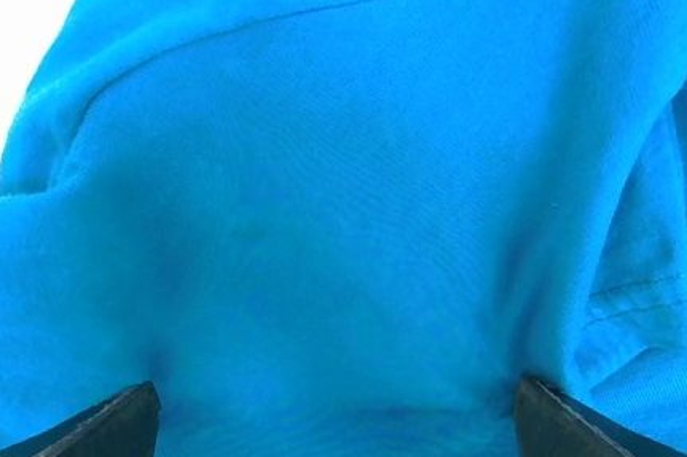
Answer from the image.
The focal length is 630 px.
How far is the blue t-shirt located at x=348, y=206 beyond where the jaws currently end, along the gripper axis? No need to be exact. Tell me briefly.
Close to 23mm.
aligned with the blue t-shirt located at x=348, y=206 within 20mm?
no
